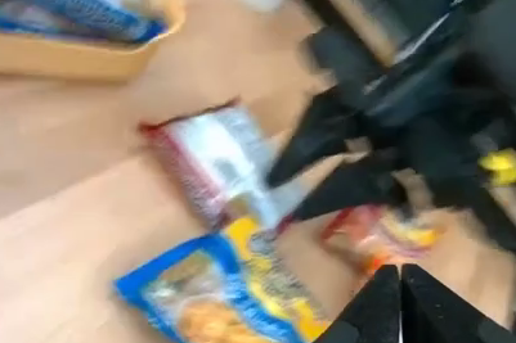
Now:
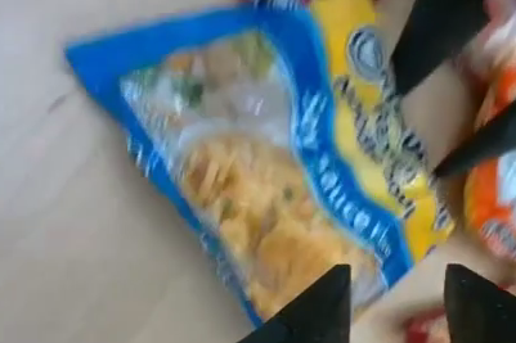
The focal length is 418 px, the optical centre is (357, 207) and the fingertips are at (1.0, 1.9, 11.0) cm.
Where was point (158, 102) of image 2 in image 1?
[160, 295]
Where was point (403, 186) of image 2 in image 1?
[290, 305]
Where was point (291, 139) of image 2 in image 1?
[226, 296]
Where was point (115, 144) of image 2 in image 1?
[139, 323]
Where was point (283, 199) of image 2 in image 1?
[229, 326]
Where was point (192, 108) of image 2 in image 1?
[177, 294]
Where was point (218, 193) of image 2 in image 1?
[197, 331]
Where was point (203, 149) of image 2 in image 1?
[186, 312]
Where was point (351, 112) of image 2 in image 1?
[256, 275]
